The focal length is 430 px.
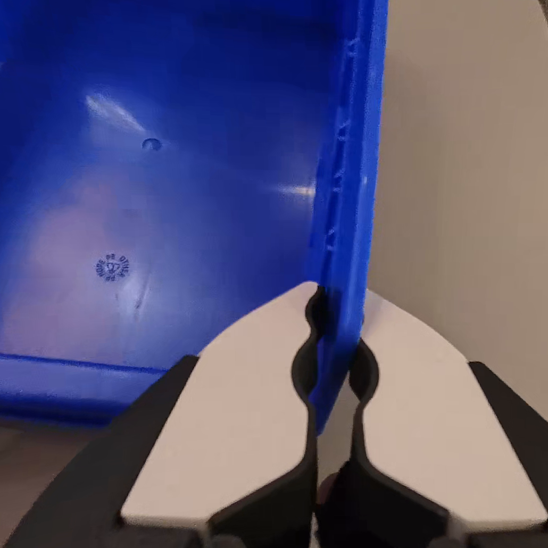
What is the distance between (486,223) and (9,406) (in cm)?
23.8

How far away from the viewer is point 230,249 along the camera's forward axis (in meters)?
0.224

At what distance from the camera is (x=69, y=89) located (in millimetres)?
271

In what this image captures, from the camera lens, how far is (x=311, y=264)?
0.702 feet

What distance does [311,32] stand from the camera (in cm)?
30.2

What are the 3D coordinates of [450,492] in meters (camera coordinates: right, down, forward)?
(0.028, 0.034, 0.061)

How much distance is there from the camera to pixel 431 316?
211 mm

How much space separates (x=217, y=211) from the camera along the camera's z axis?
0.235 m

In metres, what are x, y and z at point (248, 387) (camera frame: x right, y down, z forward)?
(-0.005, 0.023, 0.087)

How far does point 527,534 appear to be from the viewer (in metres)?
0.054

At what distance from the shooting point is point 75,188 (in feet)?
0.787

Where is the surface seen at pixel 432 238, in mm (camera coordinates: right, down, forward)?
(90, -20, 233)

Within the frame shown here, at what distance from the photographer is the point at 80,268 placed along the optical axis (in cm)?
21.8
